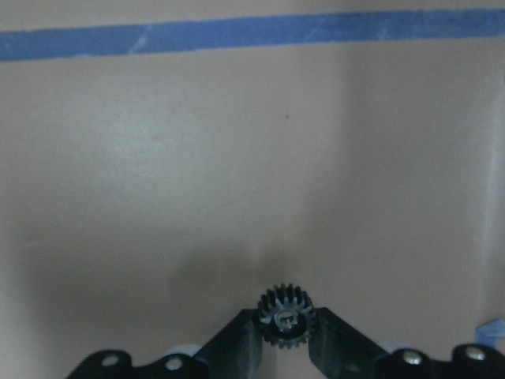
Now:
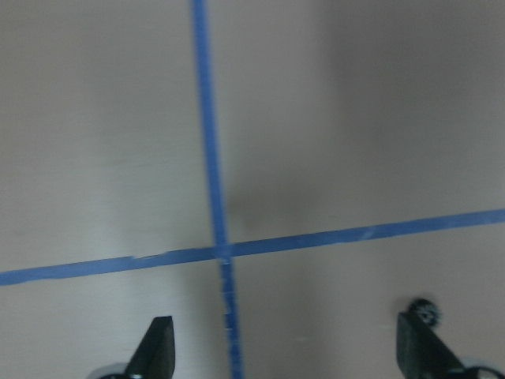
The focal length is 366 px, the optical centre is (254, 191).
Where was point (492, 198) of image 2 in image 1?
out of view
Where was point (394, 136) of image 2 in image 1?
out of view
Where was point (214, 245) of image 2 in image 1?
out of view
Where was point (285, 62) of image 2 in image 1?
out of view
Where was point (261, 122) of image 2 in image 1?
out of view
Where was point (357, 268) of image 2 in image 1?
[127, 115]
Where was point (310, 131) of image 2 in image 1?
out of view
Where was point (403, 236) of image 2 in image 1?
[216, 57]
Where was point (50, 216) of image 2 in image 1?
out of view
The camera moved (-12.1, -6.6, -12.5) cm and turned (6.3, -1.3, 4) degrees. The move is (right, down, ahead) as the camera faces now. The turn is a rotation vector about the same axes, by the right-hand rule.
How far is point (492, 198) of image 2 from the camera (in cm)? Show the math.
Same point in image 1: out of view, so can't triangulate
Estimated depth: about 26.2 cm
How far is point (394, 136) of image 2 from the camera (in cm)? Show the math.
Same point in image 1: out of view, so can't triangulate
Estimated depth: about 25.6 cm
